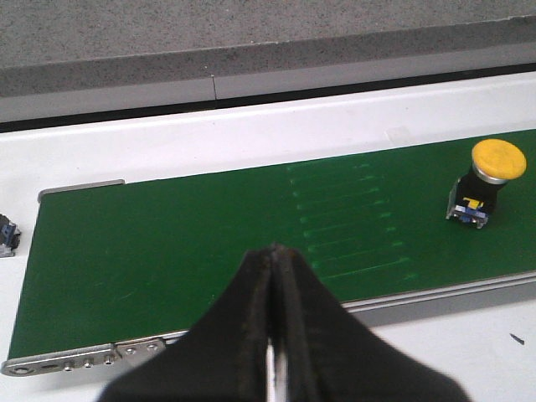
How far ahead of your fingertips is the yellow button, counting only the way the gripper faces? Round it. Tell me briefly.

Close to 9 in.

to reach the yellow button do the jaws go right? (yes/no)

yes

